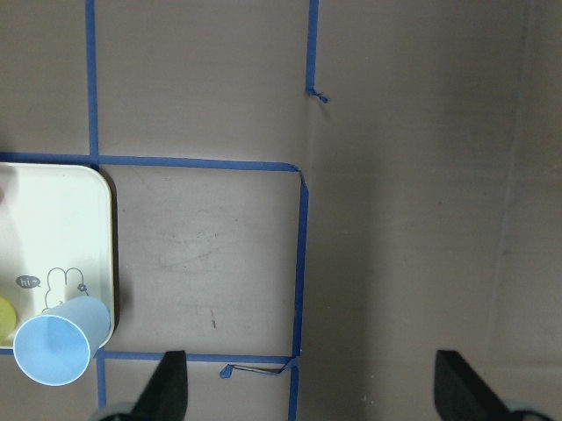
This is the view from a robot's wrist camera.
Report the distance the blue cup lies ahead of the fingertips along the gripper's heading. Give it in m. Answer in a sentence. Ignoring sideways offset, the blue cup is ahead of the fingertips along the gripper's pointing direction by 0.286 metres.
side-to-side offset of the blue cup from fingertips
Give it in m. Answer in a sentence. Lining my fingers up with the blue cup takes a sideways move of 0.271 metres to the left.
